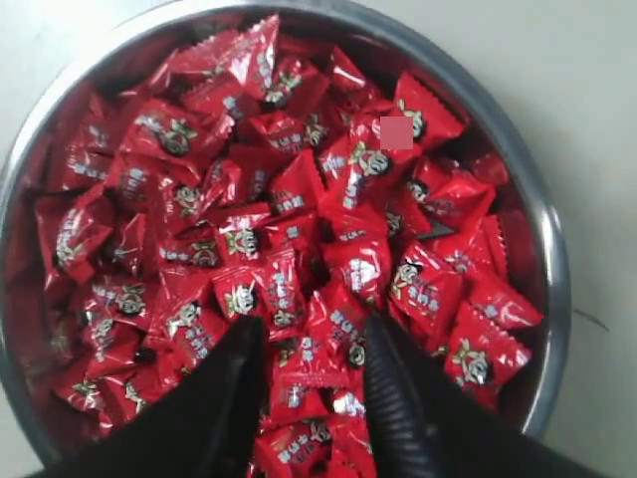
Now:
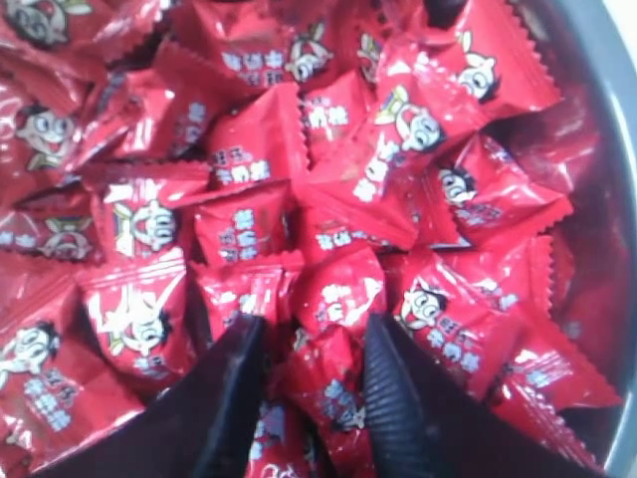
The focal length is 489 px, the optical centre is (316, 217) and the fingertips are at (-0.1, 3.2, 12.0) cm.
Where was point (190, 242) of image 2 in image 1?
[267, 248]
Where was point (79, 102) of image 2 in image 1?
[200, 179]
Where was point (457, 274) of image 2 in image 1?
[427, 250]
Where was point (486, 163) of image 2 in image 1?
[437, 174]
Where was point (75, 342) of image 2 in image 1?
[209, 310]
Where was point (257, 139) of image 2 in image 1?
[293, 184]
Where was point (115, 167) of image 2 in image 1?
[222, 211]
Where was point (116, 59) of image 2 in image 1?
[215, 155]
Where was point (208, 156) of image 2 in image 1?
[269, 197]
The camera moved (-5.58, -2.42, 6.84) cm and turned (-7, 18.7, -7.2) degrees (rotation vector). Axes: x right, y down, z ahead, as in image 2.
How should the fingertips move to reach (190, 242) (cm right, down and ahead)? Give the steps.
Match in image 1: (267, 248)
Lens distortion: small
Without the rotation = (267, 248) rotated by (7, -18.7, 7.2) degrees = (94, 170)
Disparity in x = 94 - 190 = -96 px
Pixels from centre = 94 - 316 = -222 px
Depth = (focal length * move right - pixels from centre * move ahead) / disparity = (489 * (-5.58) - (-222) * 6.84) / (-96) = (-2728.62 - (-1518.48)) / (-96) = -1210.14 / (-96) = 12.6 cm
Right of the camera = (x - centre x) * depth / focal length = (190 - 316) * 12.6 / 489 = -3.2 cm
Down from the camera = (y - centre y) * depth / focal length = (242 - 217) * 12.6 / 489 = 0.6 cm
Offset = (right, down, depth) - fingertips = (-3.2, 0.6, 12.6) - (-0.1, 3.2, 12.0) = (-3.1, -2.6, 0.6) cm
Between the fingers? no
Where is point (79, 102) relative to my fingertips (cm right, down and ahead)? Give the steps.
Match in image 1: (200, 179)
Lens distortion: small
Without the rotation = (200, 179) rotated by (7, -18.7, 7.2) degrees = (17, 79)
Disparity in x = 17 - 79 = -62 px
Pixels from centre = 17 - 316 = -299 px
Depth = (focal length * move right - pixels from centre * move ahead) / disparity = (489 * (-5.58) - (-299) * 6.84) / (-62) = (-2728.62 - (-2045.16)) / (-62) = -683.46 / (-62) = 11.0 cm
Right of the camera = (x - centre x) * depth / focal length = (79 - 316) * 11.0 / 489 = -5.3 cm
Down from the camera = (y - centre y) * depth / focal length = (102 - 217) * 11.0 / 489 = -2.6 cm
Offset = (right, down, depth) - fingertips = (-5.3, -2.6, 11.0) - (-0.1, 3.2, 12.0) = (-5.2, -5.8, -1.0) cm
Between the fingers? no
